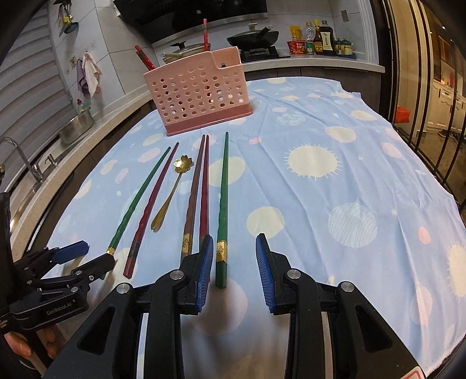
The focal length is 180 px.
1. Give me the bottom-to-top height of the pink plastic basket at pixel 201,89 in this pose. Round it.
5 inches
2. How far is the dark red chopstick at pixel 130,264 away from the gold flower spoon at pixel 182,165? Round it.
6 inches
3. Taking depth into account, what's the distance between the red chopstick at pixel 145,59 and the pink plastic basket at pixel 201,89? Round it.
6 inches
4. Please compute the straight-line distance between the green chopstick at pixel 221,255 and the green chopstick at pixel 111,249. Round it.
5 inches
